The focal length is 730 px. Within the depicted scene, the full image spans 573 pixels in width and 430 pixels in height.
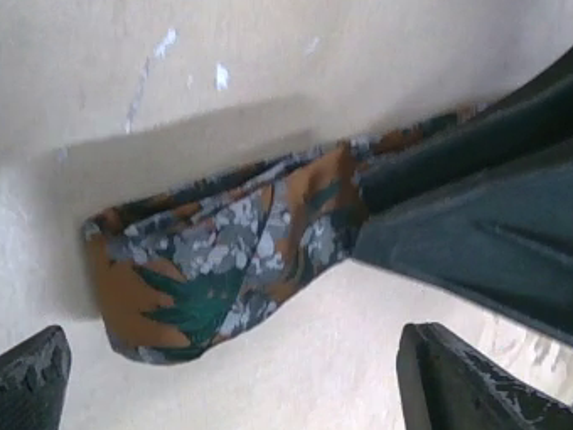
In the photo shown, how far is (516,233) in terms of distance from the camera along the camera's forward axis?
20.5 cm

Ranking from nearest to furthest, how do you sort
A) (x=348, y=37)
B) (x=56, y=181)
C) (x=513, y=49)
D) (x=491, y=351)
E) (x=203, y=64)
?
(x=56, y=181)
(x=203, y=64)
(x=348, y=37)
(x=513, y=49)
(x=491, y=351)

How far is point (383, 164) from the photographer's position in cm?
22.6

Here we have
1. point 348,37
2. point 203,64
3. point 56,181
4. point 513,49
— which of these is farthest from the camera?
point 513,49

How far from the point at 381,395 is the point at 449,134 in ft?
0.451

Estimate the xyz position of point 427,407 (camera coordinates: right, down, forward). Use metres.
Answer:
(0.027, 0.036, 0.137)

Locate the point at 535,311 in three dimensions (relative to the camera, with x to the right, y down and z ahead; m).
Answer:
(0.073, 0.028, 0.213)

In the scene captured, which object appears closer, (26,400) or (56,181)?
(26,400)

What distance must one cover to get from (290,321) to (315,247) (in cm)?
6.3

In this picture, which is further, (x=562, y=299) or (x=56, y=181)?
(x=562, y=299)

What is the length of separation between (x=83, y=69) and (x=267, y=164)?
0.229ft

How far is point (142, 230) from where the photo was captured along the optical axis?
0.582 ft

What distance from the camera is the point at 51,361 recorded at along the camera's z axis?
0.135m

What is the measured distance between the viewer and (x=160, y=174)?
8.16 inches

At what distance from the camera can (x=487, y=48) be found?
30.0cm

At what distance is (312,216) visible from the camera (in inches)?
7.98

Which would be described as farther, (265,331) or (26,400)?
(265,331)

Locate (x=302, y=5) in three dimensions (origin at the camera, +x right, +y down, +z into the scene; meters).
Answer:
(0.005, -0.065, 0.226)

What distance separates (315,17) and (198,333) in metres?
0.110

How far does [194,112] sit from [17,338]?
0.079 m

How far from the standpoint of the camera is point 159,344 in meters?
0.179

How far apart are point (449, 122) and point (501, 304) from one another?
0.327 ft

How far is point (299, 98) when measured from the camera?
236 millimetres
